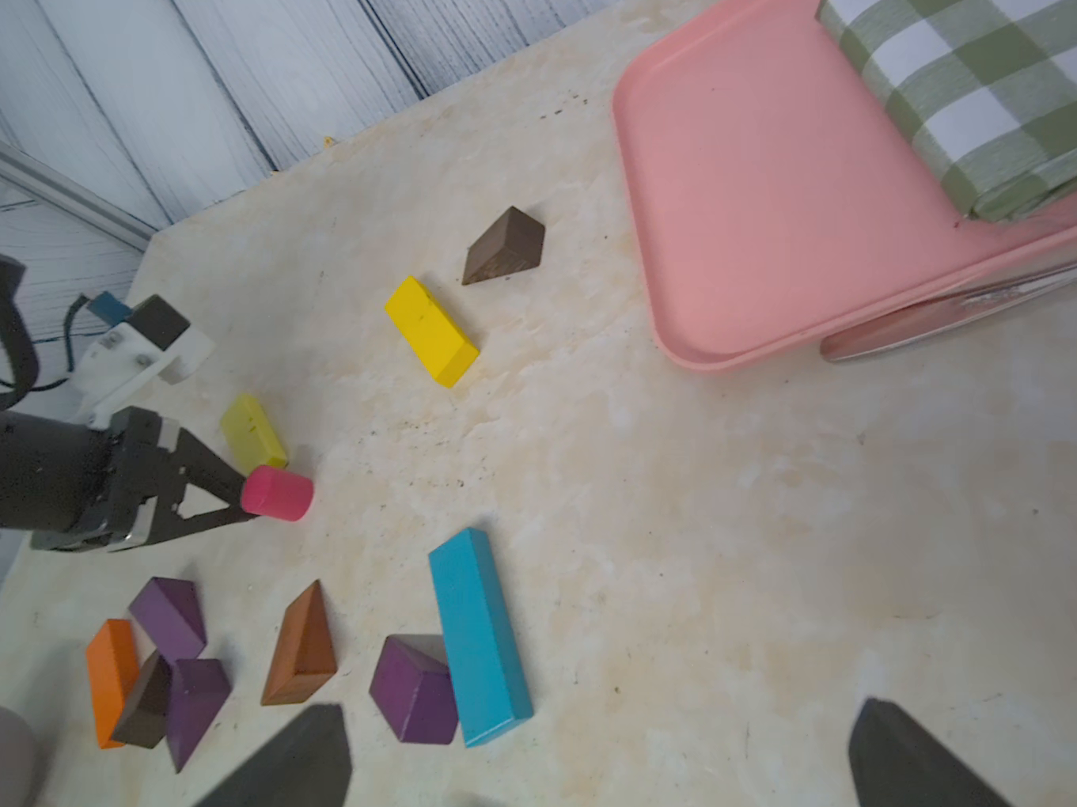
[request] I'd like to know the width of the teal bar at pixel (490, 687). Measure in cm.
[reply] around 3.3 centimeters
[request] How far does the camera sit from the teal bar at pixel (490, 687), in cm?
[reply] around 23.7 centimeters
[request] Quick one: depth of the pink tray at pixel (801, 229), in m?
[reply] around 0.252 meters
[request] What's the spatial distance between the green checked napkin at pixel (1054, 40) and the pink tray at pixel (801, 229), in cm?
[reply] around 10.9 centimeters
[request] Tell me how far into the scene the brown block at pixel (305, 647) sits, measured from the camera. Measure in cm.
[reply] around 30.1 centimeters
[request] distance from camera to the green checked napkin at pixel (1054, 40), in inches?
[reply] around 8.2 inches
